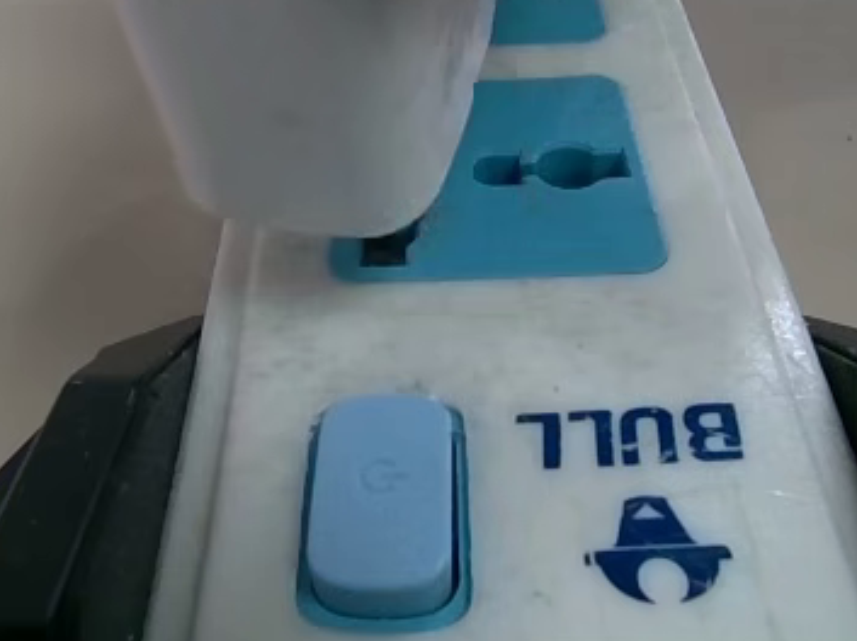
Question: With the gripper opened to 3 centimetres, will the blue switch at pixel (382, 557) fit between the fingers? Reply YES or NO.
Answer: YES.

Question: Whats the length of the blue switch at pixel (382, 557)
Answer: About 1.8 centimetres.

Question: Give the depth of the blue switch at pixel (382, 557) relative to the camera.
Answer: About 6.9 centimetres.

